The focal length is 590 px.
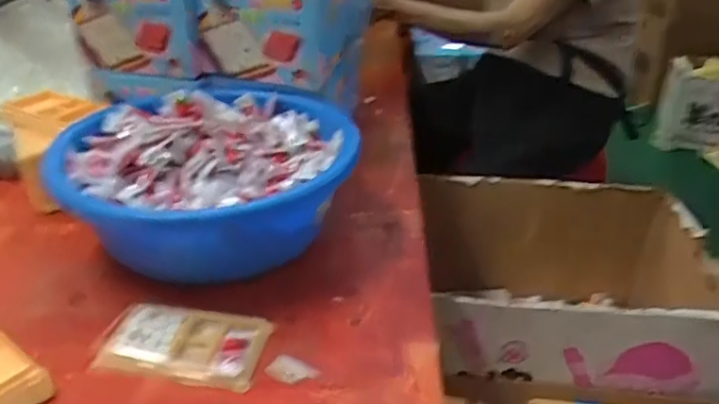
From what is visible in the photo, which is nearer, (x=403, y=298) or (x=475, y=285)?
(x=403, y=298)

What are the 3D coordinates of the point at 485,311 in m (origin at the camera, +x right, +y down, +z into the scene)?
(0.166, 0.144, 0.779)

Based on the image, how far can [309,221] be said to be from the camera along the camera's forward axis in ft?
1.97

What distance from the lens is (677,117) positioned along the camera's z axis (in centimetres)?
242.4

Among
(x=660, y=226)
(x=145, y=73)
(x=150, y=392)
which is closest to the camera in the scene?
(x=150, y=392)

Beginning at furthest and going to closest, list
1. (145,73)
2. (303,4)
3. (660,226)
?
(660,226), (145,73), (303,4)

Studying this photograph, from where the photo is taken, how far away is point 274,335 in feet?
1.82

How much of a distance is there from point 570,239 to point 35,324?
0.89 m

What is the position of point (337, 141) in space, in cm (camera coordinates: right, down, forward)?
(-2.6, -7.0, 68.2)

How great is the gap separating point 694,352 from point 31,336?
0.78m

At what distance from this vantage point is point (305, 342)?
0.55 meters

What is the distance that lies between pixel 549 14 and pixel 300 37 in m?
0.72

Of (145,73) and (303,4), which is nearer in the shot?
(303,4)

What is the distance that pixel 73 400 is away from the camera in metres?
0.47

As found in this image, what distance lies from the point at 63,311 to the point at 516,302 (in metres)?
0.87

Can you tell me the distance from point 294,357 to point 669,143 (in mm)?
2370

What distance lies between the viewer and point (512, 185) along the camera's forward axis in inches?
41.42

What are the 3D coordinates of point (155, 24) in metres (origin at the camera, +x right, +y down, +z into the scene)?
(-0.259, -0.226, 0.753)

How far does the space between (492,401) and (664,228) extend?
19.59 inches

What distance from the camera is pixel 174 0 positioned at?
2.411 ft

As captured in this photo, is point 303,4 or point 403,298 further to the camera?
point 303,4

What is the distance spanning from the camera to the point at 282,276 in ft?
2.02

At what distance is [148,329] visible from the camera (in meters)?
0.55
